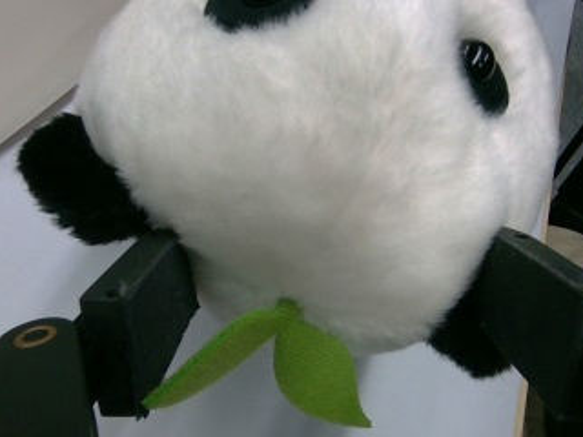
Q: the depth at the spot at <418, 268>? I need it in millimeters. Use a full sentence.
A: The estimated depth of the spot at <418, 268> from the camera is 89mm.
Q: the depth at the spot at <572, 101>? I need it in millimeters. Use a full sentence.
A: The estimated depth of the spot at <572, 101> from the camera is 1259mm.
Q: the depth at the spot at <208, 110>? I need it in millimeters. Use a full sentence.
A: The estimated depth of the spot at <208, 110> from the camera is 84mm.
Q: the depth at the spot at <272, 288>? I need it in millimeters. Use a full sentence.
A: The estimated depth of the spot at <272, 288> from the camera is 87mm.
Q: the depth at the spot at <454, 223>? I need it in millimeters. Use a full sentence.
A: The estimated depth of the spot at <454, 223> from the camera is 91mm.
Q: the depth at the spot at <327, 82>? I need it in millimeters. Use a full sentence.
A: The estimated depth of the spot at <327, 82> from the camera is 81mm.
